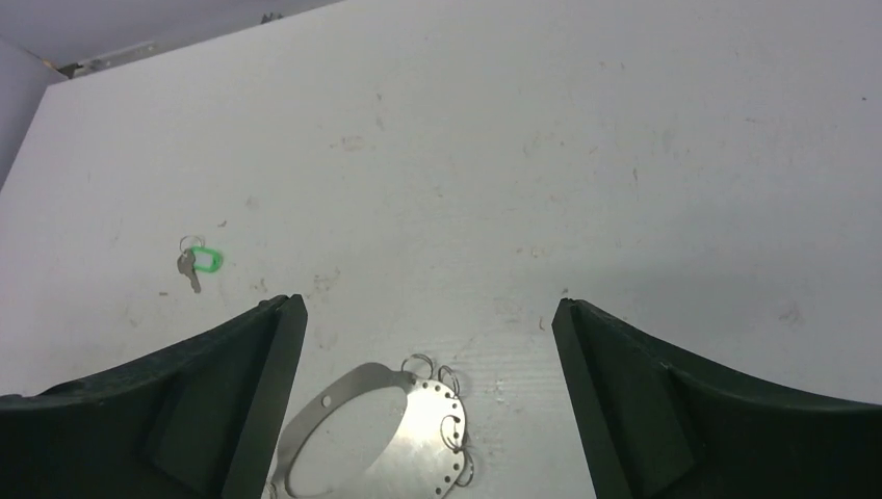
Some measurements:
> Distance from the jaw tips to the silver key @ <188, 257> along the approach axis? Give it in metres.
0.211 metres
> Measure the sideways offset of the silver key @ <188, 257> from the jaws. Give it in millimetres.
left by 254 millimetres
